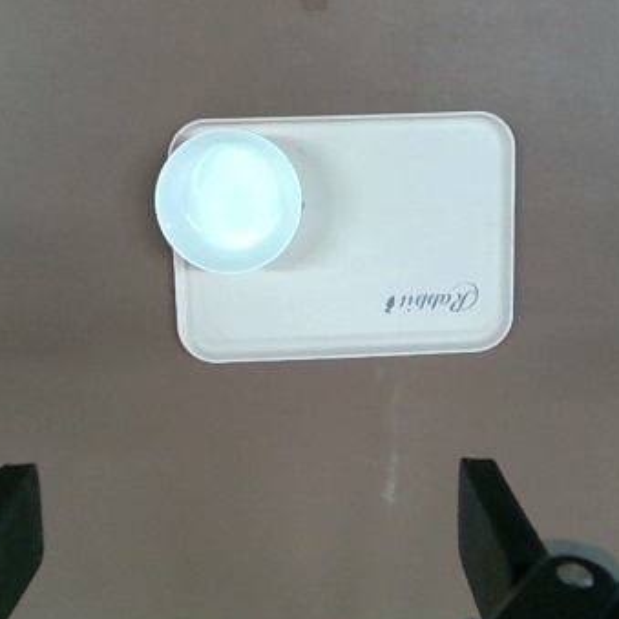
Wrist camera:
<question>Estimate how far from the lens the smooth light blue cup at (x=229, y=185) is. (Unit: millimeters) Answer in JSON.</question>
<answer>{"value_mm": 609}</answer>
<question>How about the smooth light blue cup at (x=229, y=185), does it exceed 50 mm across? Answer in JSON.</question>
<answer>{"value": true}</answer>
